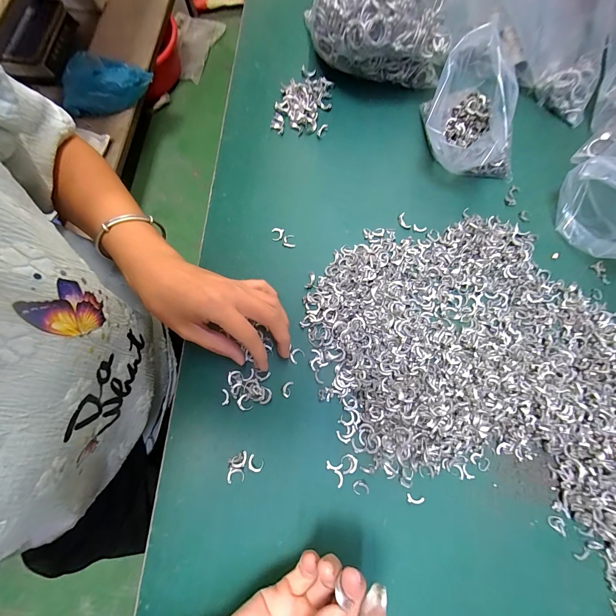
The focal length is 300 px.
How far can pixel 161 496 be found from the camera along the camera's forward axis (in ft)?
0.83

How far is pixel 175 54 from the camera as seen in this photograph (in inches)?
52.45

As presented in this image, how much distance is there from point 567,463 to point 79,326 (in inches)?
15.95

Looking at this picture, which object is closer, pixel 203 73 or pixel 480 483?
pixel 480 483

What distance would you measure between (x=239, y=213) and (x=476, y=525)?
14.76 inches

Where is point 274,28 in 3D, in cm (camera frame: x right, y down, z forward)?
(-4.9, -41.0, 43.2)

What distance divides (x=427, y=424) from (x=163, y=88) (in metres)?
1.80

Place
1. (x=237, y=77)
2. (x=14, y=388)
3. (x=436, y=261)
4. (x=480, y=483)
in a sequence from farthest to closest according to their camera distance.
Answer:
(x=237, y=77)
(x=436, y=261)
(x=480, y=483)
(x=14, y=388)

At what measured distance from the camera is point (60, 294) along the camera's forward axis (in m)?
0.18

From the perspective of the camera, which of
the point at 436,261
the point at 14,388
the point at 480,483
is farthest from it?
the point at 436,261

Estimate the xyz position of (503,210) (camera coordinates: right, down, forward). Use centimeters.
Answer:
(22.0, -10.9, 33.2)

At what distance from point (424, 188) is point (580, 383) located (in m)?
0.25

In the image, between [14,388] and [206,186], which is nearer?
[14,388]

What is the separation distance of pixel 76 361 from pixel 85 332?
20mm

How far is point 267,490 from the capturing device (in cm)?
25.4

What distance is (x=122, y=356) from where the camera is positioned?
0.811 ft

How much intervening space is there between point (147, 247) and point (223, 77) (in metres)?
1.37

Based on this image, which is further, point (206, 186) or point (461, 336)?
point (206, 186)

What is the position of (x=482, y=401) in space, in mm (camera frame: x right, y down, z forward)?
(156, 83, 264)

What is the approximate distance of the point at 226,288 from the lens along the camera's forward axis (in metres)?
0.24

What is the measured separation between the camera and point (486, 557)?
247 millimetres

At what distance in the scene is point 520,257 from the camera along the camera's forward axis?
312 mm

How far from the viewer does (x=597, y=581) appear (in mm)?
241
